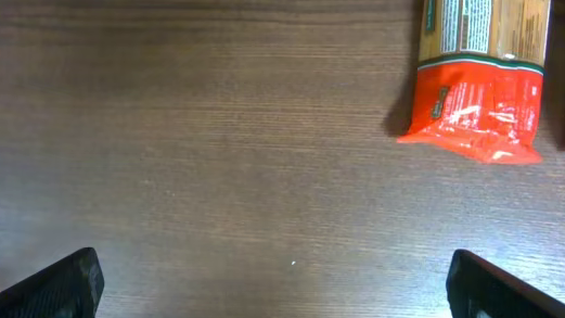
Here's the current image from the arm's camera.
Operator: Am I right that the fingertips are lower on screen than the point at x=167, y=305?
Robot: No.
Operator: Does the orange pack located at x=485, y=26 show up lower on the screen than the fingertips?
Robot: No.
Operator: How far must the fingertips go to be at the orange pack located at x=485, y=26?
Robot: Measured at the fingertips, my distance to the orange pack located at x=485, y=26 is 9.1 in.
